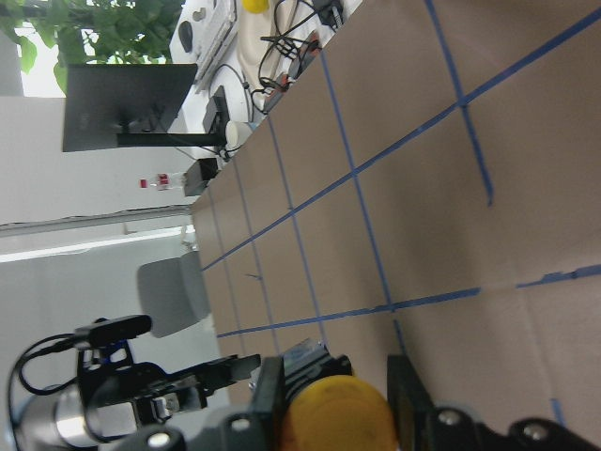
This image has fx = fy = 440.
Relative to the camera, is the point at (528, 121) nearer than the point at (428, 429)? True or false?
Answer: false
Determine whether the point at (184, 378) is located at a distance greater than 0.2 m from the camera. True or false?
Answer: true
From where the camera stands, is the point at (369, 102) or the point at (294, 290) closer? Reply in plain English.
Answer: Of the point at (369, 102) and the point at (294, 290), the lower depth value goes to the point at (369, 102).
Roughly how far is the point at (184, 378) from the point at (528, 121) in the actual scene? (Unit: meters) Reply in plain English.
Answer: A straight line from the point at (184, 378) to the point at (528, 121) would be 0.464 m long.
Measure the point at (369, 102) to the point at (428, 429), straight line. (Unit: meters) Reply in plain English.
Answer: From the point at (369, 102) to the point at (428, 429) it is 0.661 m.
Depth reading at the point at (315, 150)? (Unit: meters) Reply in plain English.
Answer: From where the picture was taken, the point at (315, 150) is about 0.870 m away.
